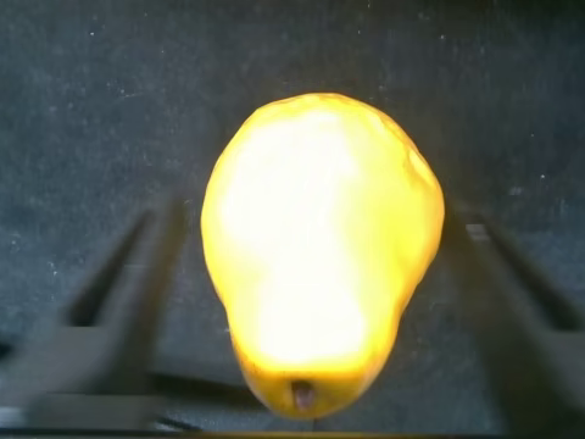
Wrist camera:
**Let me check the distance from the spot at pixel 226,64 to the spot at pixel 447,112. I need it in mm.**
74 mm

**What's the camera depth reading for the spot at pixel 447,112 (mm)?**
132 mm

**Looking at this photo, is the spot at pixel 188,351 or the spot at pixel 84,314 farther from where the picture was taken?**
the spot at pixel 188,351

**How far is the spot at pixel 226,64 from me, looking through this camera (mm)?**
125 mm

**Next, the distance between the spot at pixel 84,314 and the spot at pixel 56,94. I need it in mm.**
85 mm

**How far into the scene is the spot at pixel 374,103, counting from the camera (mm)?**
130 mm

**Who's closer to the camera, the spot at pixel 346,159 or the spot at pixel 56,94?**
the spot at pixel 346,159

